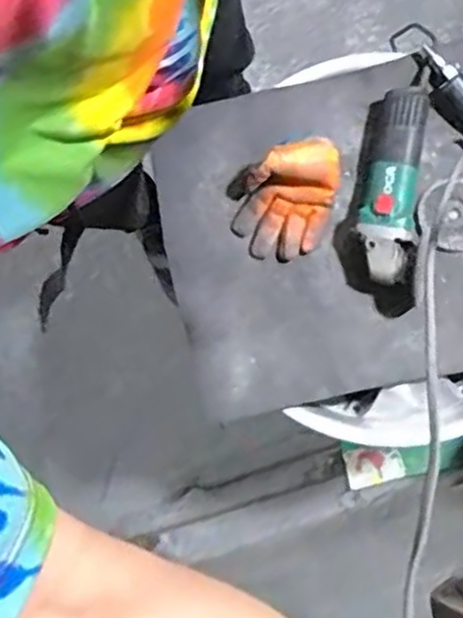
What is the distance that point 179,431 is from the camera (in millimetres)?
1258

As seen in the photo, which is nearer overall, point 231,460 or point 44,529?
point 44,529

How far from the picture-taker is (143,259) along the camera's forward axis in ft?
4.415

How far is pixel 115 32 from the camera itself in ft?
1.284

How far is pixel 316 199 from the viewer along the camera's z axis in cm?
85.4

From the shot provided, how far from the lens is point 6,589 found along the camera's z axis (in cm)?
24.3

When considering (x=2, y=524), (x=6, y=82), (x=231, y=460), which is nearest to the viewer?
(x=2, y=524)

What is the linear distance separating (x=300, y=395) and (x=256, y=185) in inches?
10.21

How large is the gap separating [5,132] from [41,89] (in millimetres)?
37

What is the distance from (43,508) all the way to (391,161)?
676 mm

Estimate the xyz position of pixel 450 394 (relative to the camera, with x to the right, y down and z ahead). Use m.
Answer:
(0.282, 0.107, 0.914)

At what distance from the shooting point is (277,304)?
88.3 centimetres

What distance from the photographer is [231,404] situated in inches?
34.50

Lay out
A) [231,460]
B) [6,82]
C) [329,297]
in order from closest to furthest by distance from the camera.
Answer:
[6,82], [329,297], [231,460]

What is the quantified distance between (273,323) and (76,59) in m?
0.535

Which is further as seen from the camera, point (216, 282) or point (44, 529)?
point (216, 282)

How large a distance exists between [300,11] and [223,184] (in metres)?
0.588

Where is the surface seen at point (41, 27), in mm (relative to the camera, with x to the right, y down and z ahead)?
(-92, -136, 330)

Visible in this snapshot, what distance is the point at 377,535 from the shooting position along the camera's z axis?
1181 millimetres

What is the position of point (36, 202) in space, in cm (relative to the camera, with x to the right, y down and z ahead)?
(-12.6, -7.0, 46.1)

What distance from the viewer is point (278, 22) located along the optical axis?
129.3 centimetres

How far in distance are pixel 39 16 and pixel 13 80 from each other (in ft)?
0.224

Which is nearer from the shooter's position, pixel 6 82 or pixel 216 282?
pixel 6 82
